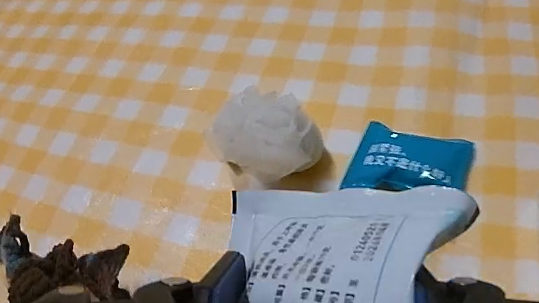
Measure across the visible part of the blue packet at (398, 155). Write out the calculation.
Real span ≈ 7.2 cm
Endpoints: (353, 154), (472, 159)
Apparent span = √((472 - 353)² + (159 - 154)²) = 119 px
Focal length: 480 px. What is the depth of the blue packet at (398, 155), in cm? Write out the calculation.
Depth = focal length · real span / apparent span = 480 · 7.2 / 119 = 29.0 cm
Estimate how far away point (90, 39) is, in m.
0.402
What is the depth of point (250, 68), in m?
0.362
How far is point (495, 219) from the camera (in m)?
0.257
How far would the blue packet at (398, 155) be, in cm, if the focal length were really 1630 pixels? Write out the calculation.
Depth = focal length · real span / apparent span = 1630 · 7.2 / 119 = 98.6 cm
